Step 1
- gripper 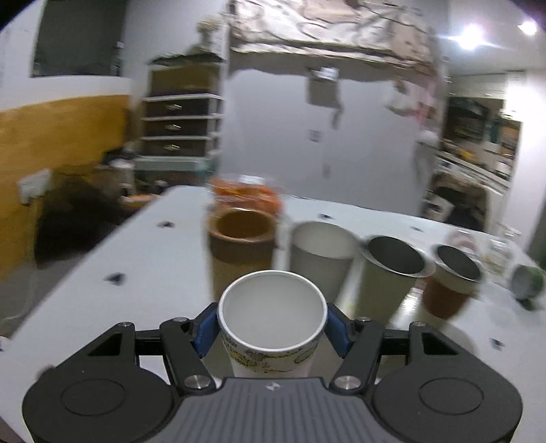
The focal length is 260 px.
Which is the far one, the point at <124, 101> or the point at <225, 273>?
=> Farther: the point at <124, 101>
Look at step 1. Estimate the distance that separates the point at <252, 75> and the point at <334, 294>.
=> My estimate is 46 inches.
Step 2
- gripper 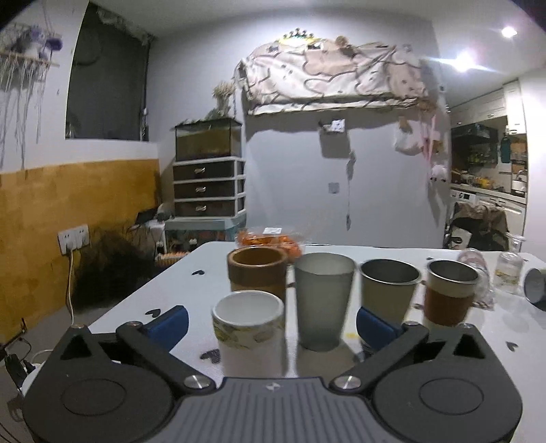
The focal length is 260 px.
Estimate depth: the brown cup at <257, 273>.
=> 11 inches from the camera.
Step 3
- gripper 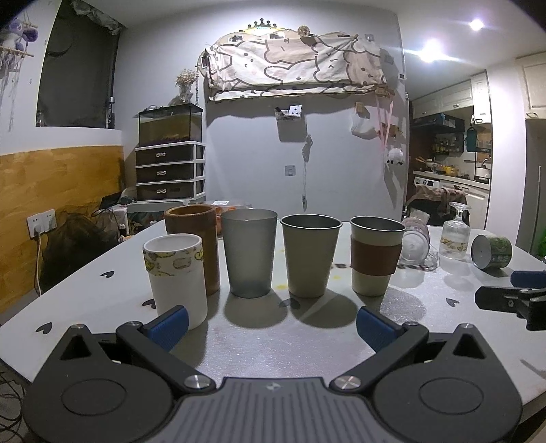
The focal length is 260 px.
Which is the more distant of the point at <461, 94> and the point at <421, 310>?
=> The point at <461, 94> lies farther out.
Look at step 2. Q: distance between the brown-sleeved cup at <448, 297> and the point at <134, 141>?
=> I get 59 inches.
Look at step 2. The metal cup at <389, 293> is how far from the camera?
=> The depth is 10 inches.
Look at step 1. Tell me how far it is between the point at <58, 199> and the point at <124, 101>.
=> Somewhere around 28 inches.
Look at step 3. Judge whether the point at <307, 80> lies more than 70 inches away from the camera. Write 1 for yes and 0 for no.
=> 0
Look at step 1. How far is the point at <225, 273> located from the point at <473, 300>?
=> ~17 inches
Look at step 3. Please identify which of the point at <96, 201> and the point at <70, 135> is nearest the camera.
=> The point at <70, 135>, it seems.
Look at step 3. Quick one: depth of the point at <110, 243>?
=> 38 inches from the camera.
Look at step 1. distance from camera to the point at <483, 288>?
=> The depth is 15 inches.
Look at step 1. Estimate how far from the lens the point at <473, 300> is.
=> It's about 14 inches away.
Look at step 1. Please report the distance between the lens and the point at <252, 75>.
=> 40 inches from the camera.
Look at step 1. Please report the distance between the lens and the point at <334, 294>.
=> It's 10 inches away.
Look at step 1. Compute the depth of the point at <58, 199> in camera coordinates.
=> The camera is 27 inches from the point at <58, 199>.
